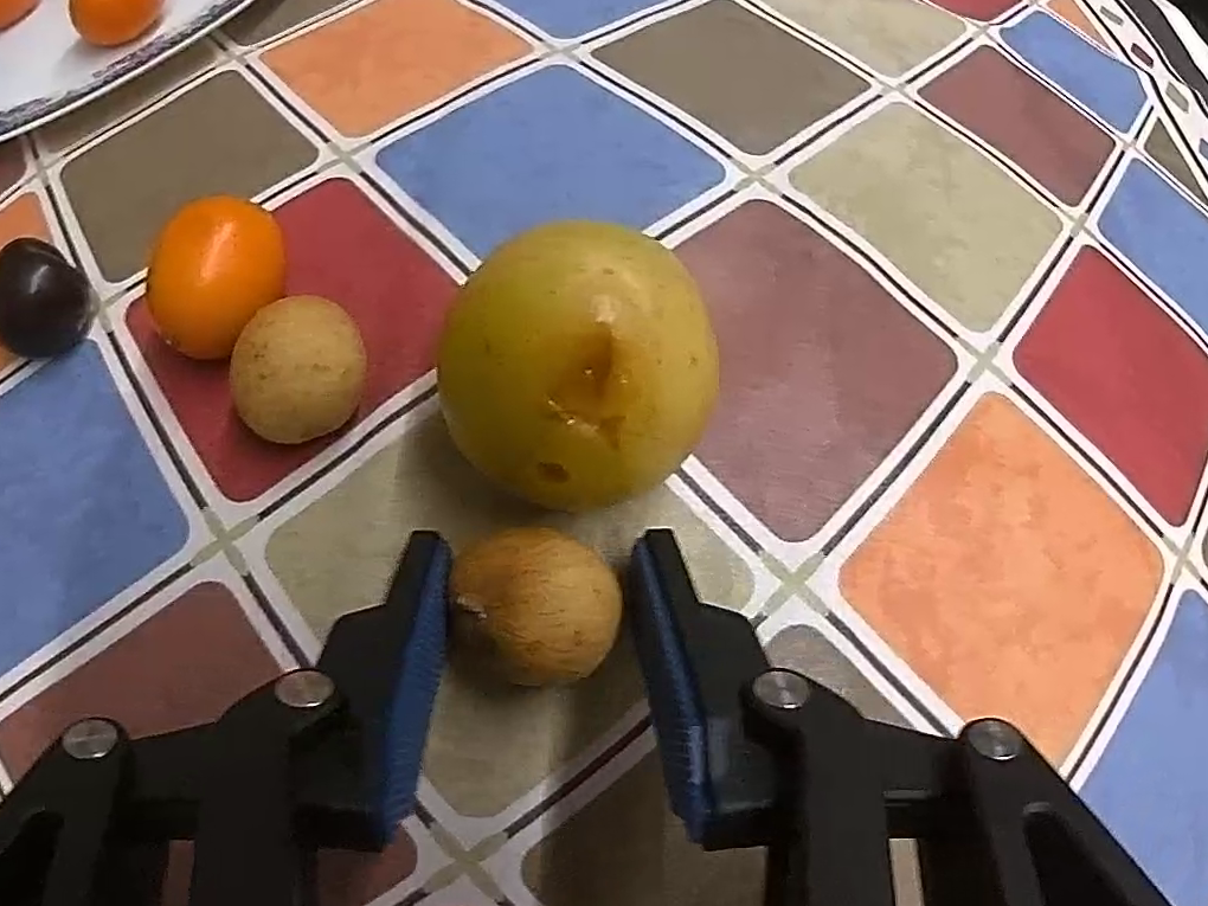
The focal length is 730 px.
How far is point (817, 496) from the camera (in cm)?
13.3
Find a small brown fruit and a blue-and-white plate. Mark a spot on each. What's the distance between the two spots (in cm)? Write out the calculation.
Small brown fruit: at (532, 596), depth ≈ 10.2 cm
Blue-and-white plate: at (39, 72), depth ≈ 21.8 cm
Offset in the image plane ≈ 24.1 cm
Depth offset = 21.8 - 10.2 = 11.6 cm
Distance = √(offset in the image plane² + depth offset²) = √(24.1² + 11.6²) = 26.7 cm
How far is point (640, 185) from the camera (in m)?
0.176
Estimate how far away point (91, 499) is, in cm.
13.2
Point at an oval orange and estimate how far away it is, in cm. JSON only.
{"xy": [217, 264], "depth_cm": 13.4}
